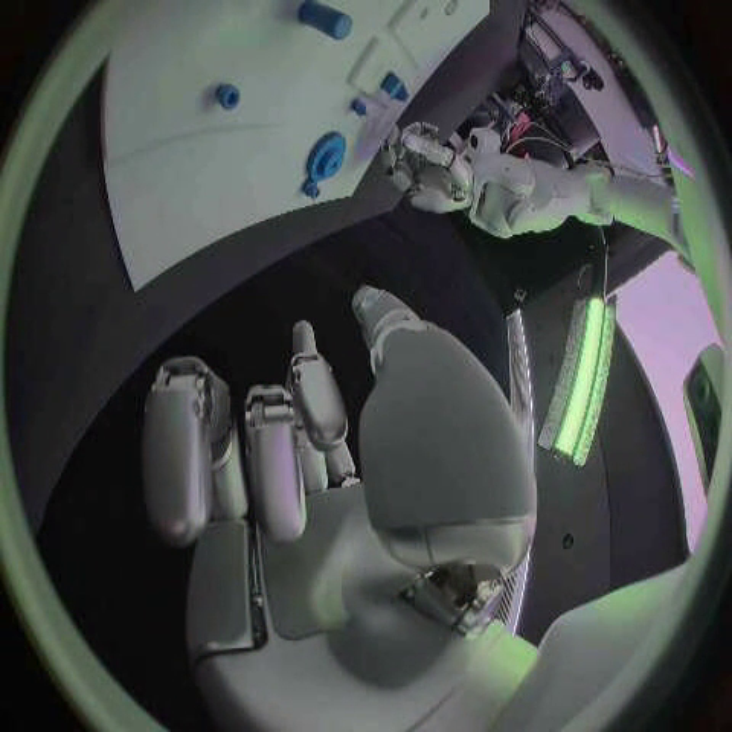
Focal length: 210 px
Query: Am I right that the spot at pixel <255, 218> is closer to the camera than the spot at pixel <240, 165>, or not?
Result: No.
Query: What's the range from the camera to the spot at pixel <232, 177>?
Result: About 138 mm.
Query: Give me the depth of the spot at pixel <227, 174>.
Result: About 131 mm.
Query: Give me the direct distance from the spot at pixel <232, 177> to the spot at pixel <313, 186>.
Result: About 124 mm.
